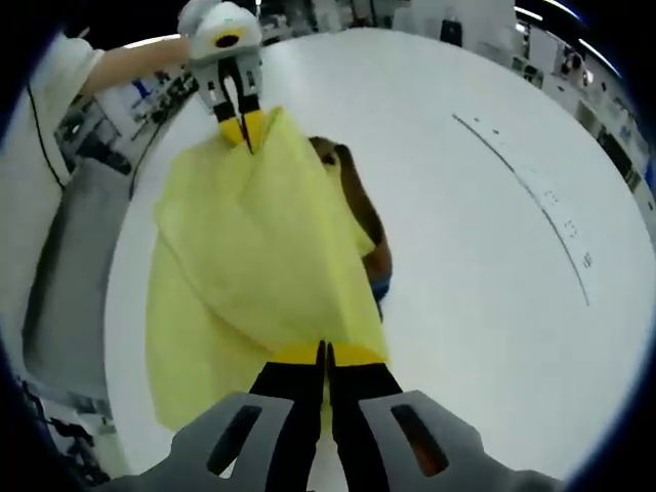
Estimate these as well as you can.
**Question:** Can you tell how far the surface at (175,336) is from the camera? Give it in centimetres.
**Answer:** 14.4 cm

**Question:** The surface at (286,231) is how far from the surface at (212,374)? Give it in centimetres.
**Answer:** 12.7 cm

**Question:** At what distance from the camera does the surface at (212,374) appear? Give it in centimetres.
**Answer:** 13.1 cm

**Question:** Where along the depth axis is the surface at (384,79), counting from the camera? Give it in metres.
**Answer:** 0.316 m

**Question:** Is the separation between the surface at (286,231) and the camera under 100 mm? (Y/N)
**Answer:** N

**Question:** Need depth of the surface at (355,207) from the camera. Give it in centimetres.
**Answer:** 16.5 cm

